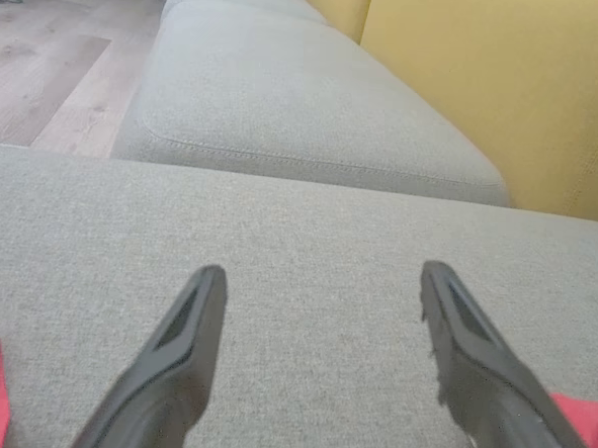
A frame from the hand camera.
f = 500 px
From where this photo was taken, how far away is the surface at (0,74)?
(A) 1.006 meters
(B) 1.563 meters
(B)
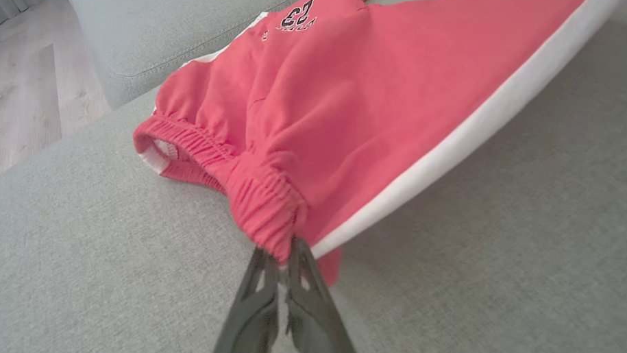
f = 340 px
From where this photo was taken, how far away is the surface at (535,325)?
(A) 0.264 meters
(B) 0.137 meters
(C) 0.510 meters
(B)
